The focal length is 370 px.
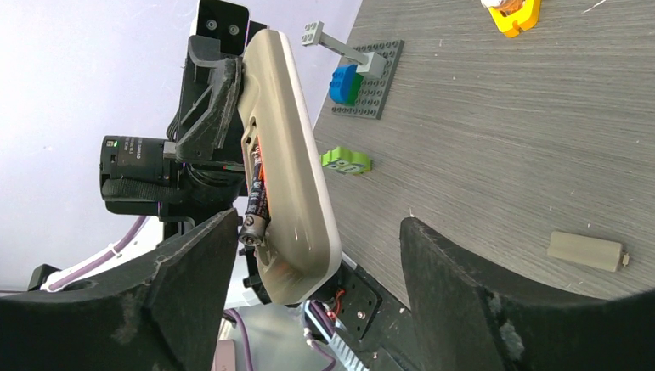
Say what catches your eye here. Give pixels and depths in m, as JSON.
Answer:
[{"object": "dark battery", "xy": [256, 199], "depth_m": 0.155}]

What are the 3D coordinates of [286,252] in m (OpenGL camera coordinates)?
(-0.015, -0.025, -0.137)

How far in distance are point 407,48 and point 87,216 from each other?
61.6 centimetres

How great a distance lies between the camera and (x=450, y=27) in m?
0.497

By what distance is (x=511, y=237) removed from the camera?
369mm

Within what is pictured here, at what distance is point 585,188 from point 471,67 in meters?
0.202

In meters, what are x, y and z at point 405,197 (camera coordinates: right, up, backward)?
(0.105, -0.016, -0.495)

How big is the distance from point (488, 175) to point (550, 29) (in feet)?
0.542

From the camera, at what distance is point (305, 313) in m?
0.612

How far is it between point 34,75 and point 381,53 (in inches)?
21.02

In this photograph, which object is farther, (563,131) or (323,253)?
(563,131)

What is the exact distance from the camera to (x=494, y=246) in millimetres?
381

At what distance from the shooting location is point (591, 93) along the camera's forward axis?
0.338 m

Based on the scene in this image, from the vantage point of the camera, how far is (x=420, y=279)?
0.119 m

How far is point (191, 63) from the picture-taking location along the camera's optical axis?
0.257m

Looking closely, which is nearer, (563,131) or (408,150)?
(563,131)

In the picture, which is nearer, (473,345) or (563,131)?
(473,345)

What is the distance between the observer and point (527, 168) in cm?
37.1
